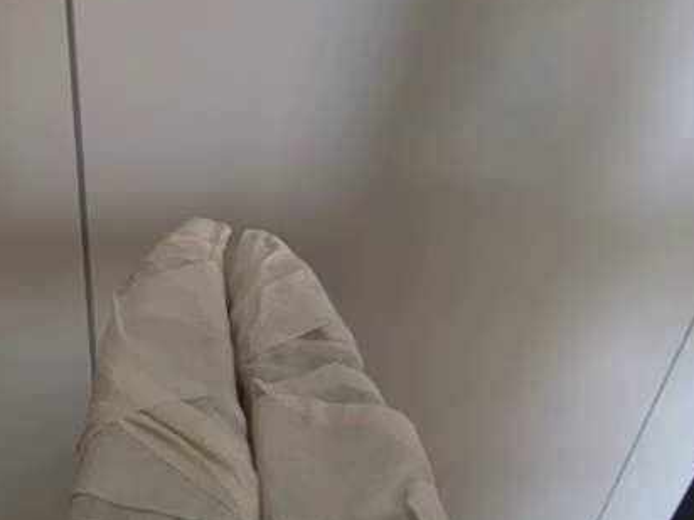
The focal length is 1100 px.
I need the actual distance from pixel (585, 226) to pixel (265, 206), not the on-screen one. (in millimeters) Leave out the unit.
221

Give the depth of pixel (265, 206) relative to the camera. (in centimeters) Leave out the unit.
73

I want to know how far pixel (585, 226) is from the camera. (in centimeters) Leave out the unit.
79

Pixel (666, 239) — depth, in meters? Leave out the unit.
0.81

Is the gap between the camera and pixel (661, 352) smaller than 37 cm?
no

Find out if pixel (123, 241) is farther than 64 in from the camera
no

